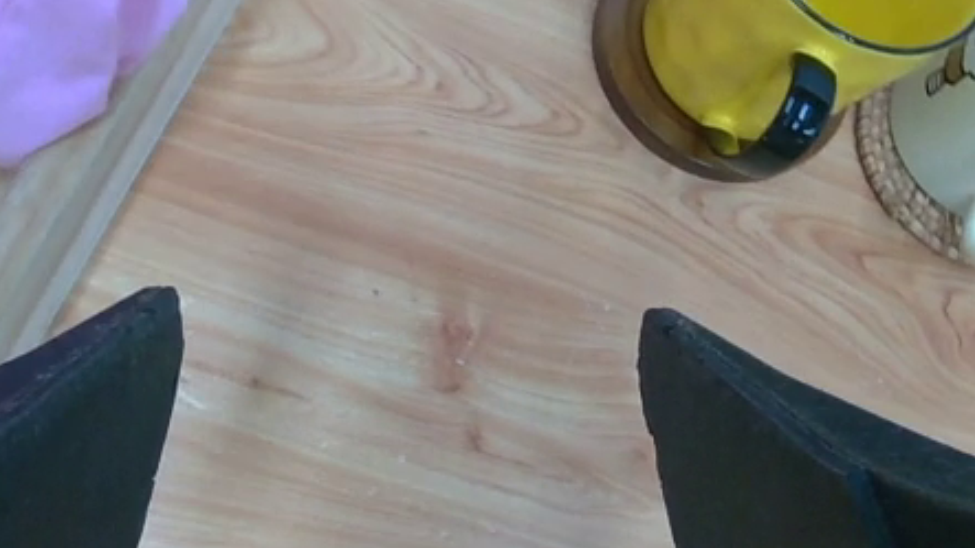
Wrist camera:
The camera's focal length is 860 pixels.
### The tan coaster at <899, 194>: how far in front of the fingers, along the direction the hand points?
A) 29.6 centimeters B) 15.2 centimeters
B)

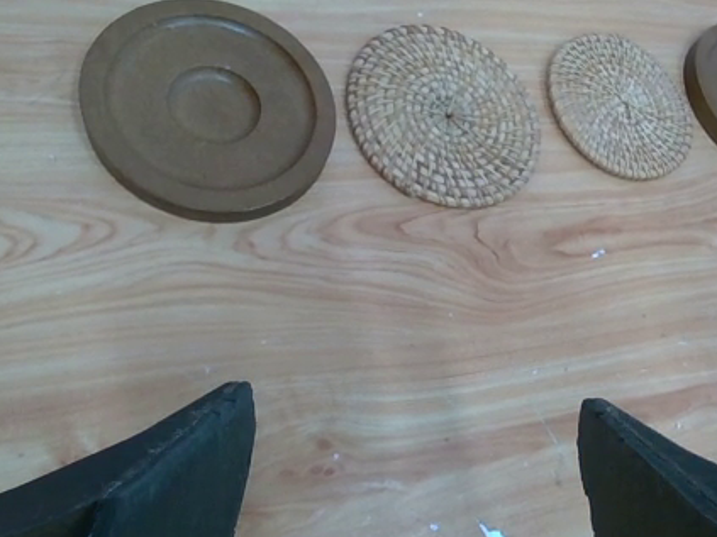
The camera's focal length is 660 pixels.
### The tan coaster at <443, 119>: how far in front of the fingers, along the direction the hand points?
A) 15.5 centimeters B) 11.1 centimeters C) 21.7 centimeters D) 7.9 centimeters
C)

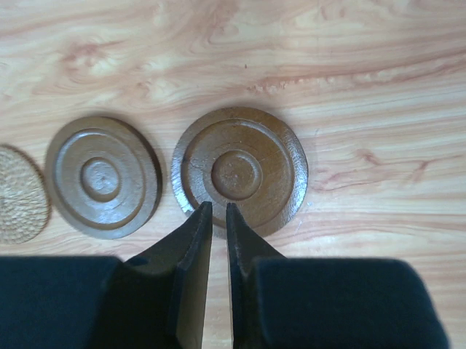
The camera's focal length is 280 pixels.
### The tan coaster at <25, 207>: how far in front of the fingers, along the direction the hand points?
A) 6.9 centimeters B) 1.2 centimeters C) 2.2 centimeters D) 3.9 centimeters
A)

